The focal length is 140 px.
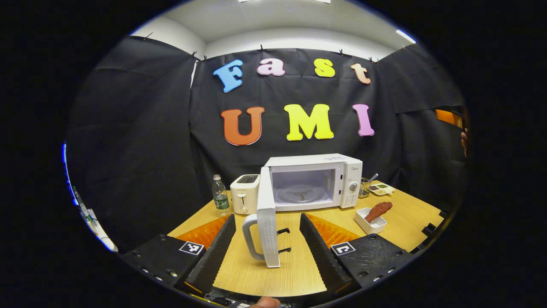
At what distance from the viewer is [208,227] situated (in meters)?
0.106

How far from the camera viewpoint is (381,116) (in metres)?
0.791

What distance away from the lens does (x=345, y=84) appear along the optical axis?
0.813 meters

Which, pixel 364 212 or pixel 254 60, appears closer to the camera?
pixel 364 212

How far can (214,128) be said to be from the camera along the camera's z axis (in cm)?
89.2

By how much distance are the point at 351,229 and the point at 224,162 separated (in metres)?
0.857

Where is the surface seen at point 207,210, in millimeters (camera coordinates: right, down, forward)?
(-306, 296, 557)

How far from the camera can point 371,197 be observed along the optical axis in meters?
0.541

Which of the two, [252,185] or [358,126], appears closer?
[252,185]

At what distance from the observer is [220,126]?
89.3 cm

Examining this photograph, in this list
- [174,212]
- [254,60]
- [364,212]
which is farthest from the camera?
[254,60]

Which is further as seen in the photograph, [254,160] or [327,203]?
[254,160]

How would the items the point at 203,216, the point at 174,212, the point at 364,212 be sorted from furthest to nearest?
the point at 174,212
the point at 203,216
the point at 364,212

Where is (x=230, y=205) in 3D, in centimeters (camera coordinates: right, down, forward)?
(-19.6, 27.4, 59.8)

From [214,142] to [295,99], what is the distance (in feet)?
2.176

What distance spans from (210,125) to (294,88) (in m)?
0.670

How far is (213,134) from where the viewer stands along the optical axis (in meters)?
0.894

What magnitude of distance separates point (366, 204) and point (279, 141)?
676 mm

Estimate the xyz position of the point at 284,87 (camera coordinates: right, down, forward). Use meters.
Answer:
(0.095, -0.553, 0.858)

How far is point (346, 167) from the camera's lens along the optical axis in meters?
0.452

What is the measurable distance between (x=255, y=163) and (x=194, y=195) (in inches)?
22.06

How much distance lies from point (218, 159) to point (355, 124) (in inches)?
40.59

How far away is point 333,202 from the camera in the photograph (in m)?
0.491
